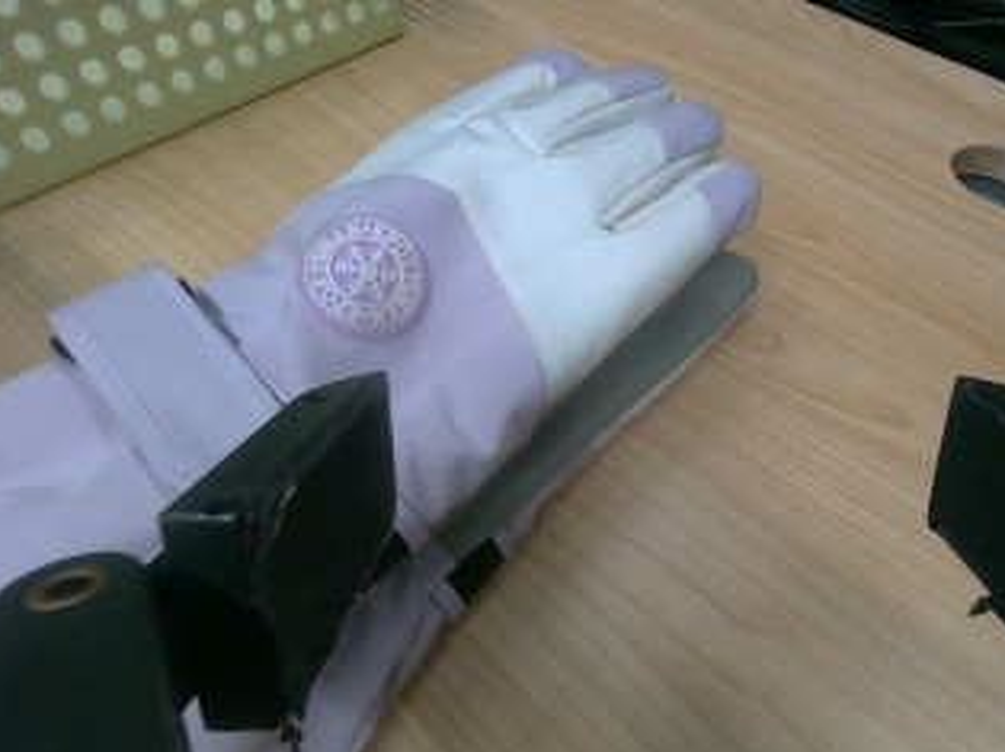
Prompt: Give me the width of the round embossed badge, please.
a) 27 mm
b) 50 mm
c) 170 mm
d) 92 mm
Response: a)

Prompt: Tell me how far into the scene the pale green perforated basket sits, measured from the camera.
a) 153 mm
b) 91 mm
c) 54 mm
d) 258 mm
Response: d)

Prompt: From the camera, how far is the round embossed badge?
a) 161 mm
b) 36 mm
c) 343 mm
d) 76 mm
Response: a)

